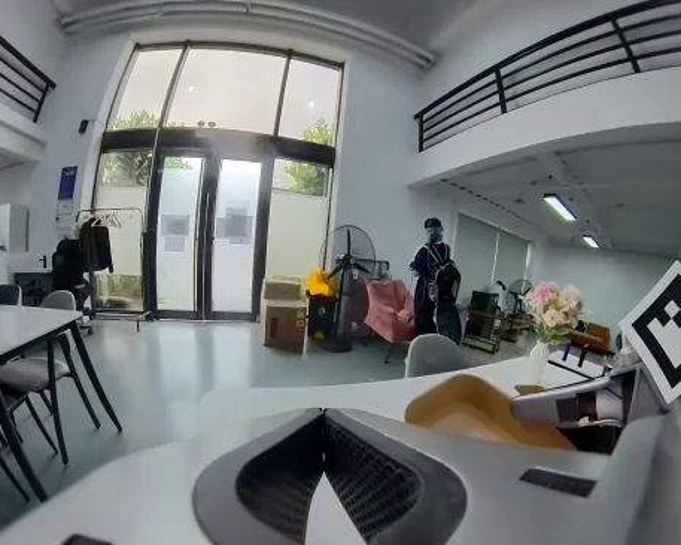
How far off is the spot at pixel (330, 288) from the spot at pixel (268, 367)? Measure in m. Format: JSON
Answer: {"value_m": 1.20}
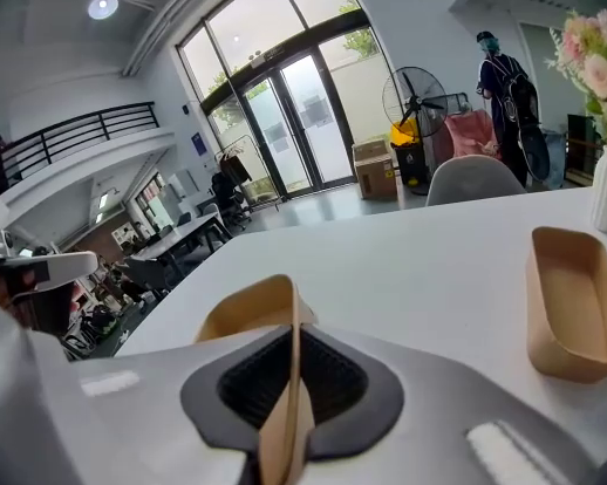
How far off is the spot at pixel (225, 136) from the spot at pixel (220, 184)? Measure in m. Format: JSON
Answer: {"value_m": 1.13}
